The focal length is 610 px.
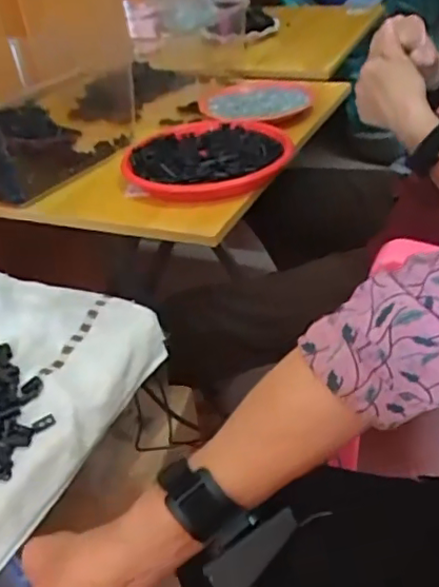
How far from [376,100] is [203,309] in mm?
348

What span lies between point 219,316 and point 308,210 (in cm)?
29.2

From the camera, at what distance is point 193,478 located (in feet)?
1.30

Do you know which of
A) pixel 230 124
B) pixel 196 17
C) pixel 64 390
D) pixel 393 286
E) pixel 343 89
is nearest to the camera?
pixel 393 286

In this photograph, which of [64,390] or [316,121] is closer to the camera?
[64,390]

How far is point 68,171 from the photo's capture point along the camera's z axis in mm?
912

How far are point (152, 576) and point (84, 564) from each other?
0.05 meters

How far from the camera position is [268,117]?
3.248ft

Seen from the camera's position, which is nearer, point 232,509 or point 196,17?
point 232,509

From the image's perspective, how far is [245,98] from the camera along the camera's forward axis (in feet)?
3.57

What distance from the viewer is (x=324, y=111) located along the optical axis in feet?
3.53

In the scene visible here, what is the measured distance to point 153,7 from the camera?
4.876 feet

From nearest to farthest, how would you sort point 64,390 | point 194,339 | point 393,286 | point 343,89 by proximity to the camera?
point 393,286
point 64,390
point 194,339
point 343,89

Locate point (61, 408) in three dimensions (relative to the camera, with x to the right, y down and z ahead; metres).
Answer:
(-0.133, 0.097, 0.518)

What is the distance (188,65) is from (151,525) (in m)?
1.26

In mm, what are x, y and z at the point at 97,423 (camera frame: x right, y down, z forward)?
(-104, 111, 523)

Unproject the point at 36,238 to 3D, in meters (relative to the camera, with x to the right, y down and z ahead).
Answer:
(-0.316, -0.093, 1.091)

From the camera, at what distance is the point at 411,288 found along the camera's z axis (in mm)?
365

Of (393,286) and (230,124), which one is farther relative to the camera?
(230,124)

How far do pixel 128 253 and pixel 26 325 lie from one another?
56.8 cm

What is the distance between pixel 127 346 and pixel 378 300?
0.29 meters

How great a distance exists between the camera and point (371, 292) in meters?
0.39

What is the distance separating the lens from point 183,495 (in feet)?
1.28
